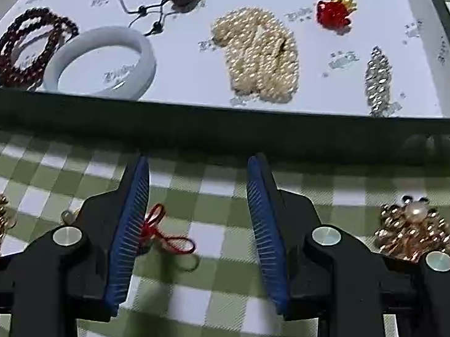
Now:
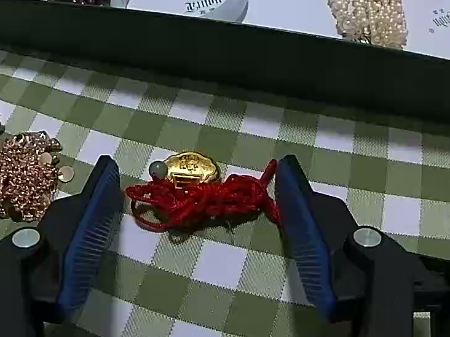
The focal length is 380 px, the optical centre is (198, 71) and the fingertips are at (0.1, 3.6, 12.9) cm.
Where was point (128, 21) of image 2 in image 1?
[54, 99]
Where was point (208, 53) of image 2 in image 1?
[117, 120]
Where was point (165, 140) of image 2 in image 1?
[83, 193]
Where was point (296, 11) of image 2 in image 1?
[195, 73]
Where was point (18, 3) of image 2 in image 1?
out of view
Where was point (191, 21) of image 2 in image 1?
[99, 99]
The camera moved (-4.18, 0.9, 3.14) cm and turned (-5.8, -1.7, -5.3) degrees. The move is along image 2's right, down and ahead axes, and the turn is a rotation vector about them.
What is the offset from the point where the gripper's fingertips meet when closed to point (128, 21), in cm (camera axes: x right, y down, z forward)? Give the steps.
Match in image 1: (54, 99)
Lens distortion: too large to triangulate
Depth by eye: about 14.2 cm
Right of the camera = (x - centre x) * depth / focal length = (128 - 198) * 14.2 / 380 = -2.6 cm
Down from the camera = (y - centre y) * depth / focal length = (21 - 71) * 14.2 / 380 = -1.9 cm
From the fingertips = (right, down, depth) - fingertips = (-2.6, -1.9, 14.2) - (0.1, 3.6, 12.9) = (-2.7, -5.5, 1.3) cm
Would closing now pinch that exact spot? no
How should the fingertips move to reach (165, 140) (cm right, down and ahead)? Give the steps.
Match in image 1: (83, 193)
Lens distortion: too large to triangulate
Depth by eye: about 14.3 cm
Right of the camera = (x - centre x) * depth / focal length = (165 - 198) * 14.3 / 380 = -1.2 cm
Down from the camera = (y - centre y) * depth / focal length = (140 - 71) * 14.3 / 380 = 2.6 cm
From the fingertips = (right, down, depth) - fingertips = (-1.2, 2.6, 14.3) - (0.1, 3.6, 12.9) = (-1.3, -1.0, 1.4) cm
Would closing now pinch that exact spot? no
